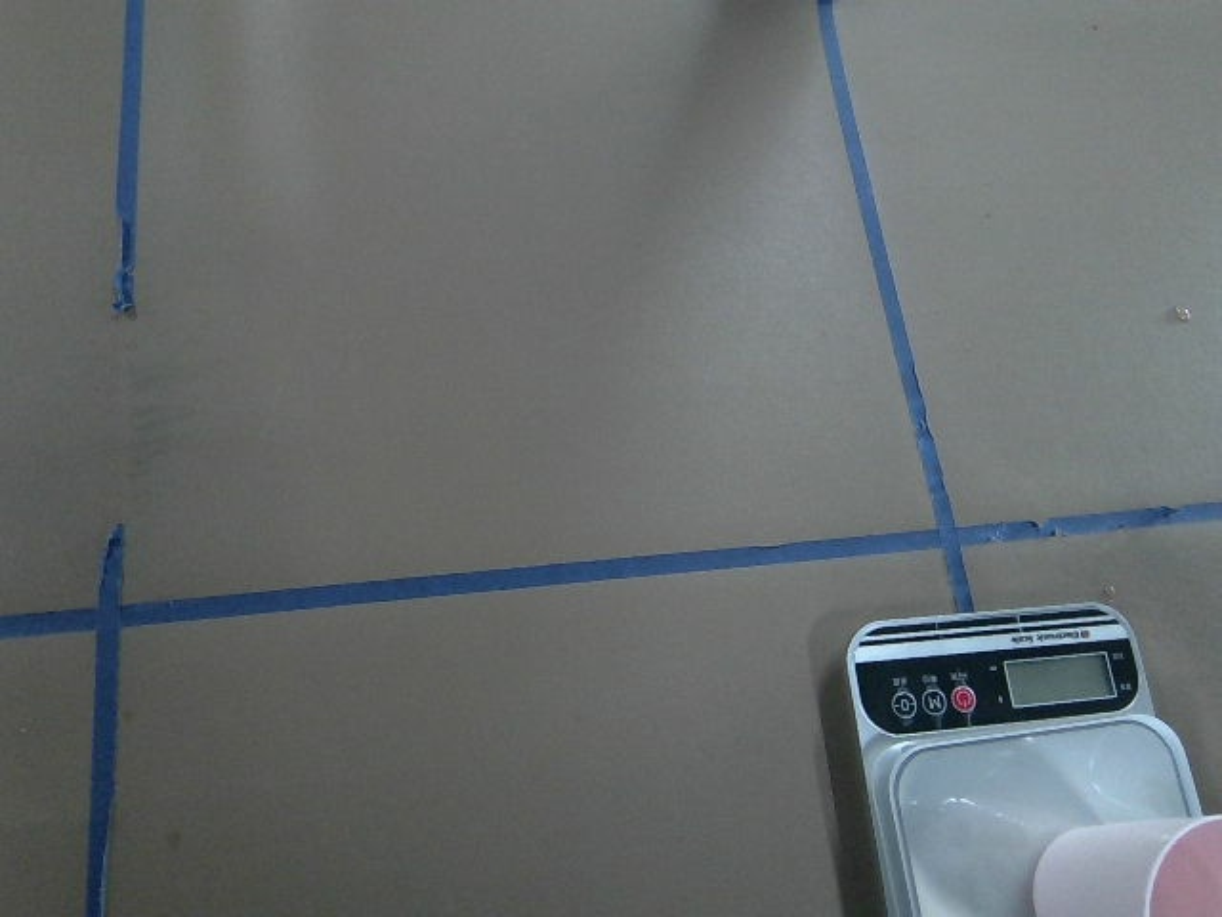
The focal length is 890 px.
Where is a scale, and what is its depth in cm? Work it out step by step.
Position in the image: (1012, 730)
Edge pixels: (865, 783), (1172, 735)
Apparent size = sqrt((1172 - 865)**2 + (783 - 735)**2) = 311 px
Real size ~ 14.6 cm
Distance from the camera = focal length * real size / apparent size = 890 * 14.6 / 311 = 41.8 cm
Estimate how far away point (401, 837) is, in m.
0.382
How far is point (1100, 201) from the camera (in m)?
0.533
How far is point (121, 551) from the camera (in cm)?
40.1
